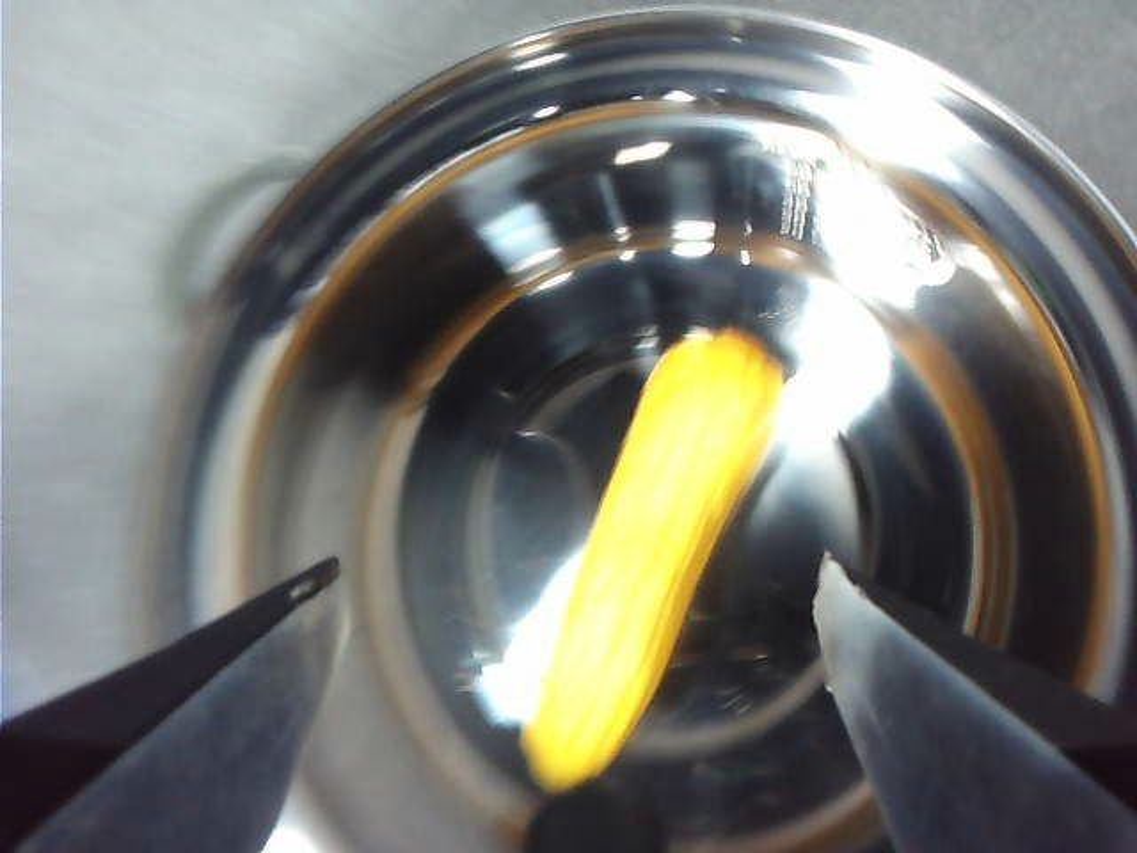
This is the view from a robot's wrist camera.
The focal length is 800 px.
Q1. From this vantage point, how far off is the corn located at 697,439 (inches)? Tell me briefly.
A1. Looking through the camera, the corn located at 697,439 is about 9.3 in away.

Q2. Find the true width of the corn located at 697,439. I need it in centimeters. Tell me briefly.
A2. A grasp on the corn located at 697,439 requires a jaw opening of about 3.4 cm.

